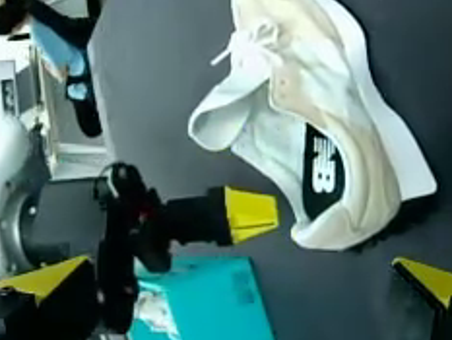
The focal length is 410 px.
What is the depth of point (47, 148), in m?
2.602
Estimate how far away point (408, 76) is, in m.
0.328
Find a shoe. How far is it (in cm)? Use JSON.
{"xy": [299, 109], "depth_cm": 30.6}
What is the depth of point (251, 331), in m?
0.536
